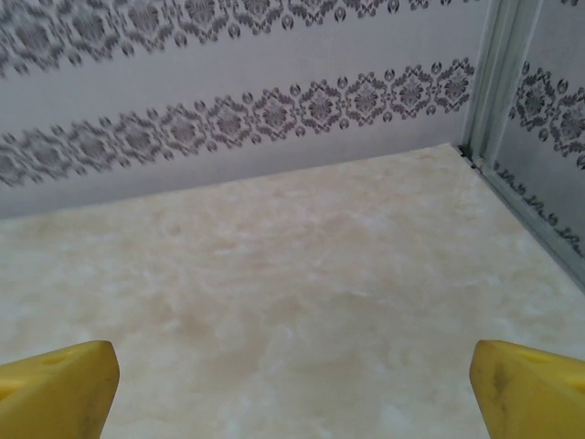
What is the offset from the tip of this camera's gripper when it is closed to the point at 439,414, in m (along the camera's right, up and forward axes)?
(0.101, -0.097, 0.153)

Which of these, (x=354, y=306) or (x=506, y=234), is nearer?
(x=354, y=306)

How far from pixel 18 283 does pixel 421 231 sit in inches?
17.40

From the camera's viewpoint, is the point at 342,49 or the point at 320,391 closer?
the point at 320,391

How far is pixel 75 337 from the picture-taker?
1.083 feet

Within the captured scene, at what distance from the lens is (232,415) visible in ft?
0.862

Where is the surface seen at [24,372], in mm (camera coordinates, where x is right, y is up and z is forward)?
(-55, -31, 73)

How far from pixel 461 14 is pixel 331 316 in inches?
14.75

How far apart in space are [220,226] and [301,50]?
0.741 feet

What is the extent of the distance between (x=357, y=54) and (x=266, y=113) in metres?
0.132

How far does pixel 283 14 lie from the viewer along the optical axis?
39.1 cm

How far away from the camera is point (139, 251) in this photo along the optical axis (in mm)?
408

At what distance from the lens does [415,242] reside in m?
0.368

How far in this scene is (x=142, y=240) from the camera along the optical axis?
42.1cm

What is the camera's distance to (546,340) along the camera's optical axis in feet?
0.906

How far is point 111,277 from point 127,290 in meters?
0.032

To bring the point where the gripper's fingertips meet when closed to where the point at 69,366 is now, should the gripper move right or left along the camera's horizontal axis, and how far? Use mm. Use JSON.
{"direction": "left", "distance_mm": 48}

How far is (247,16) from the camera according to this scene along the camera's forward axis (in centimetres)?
38.7

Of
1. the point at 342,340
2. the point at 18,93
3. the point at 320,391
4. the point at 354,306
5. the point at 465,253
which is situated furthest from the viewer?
the point at 18,93

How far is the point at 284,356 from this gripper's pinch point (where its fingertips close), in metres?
0.212

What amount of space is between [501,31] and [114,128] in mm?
478

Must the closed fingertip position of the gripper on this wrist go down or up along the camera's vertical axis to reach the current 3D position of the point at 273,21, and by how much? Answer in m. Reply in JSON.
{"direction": "up", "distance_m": 0.258}

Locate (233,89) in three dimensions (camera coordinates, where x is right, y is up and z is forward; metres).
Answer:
(-0.072, 0.163, 0.435)

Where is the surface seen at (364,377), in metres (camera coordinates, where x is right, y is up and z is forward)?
(0.054, -0.117, 0.272)

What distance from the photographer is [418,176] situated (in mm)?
450

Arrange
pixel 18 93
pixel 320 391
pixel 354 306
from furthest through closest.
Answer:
pixel 18 93 > pixel 354 306 > pixel 320 391

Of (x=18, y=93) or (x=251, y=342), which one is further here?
(x=18, y=93)
